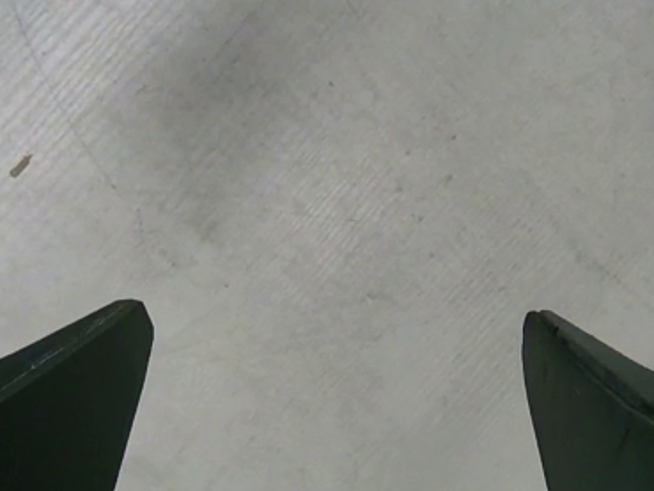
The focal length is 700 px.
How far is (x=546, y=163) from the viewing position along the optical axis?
34.9cm

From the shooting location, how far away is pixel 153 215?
0.32 m

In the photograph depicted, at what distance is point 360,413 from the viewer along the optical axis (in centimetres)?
37.0

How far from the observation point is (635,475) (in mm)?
87

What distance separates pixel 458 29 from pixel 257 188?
119mm

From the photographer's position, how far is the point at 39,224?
1.016 feet

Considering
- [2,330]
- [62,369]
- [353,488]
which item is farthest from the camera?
[353,488]

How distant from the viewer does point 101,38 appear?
29.2 centimetres

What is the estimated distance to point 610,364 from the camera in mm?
106

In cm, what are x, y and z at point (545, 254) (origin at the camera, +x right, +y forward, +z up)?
(11.5, 36.4, -0.5)

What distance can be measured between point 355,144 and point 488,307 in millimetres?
115

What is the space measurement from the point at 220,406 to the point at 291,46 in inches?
7.02

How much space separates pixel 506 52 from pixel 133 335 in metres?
0.25

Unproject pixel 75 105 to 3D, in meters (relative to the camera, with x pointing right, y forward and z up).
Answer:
(-0.106, 0.298, 0.059)

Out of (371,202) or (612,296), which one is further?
(612,296)

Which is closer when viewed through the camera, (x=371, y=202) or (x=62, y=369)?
(x=62, y=369)

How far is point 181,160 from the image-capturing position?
31.3cm

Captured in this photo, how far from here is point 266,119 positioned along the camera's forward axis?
0.32 metres

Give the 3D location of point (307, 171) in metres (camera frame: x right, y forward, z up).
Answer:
(-0.009, 0.326, 0.035)

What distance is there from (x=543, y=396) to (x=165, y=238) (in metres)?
0.22

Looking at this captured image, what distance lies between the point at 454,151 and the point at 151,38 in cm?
14.8

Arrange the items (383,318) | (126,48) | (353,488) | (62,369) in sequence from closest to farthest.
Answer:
(62,369) → (126,48) → (383,318) → (353,488)

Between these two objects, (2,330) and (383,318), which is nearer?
(2,330)
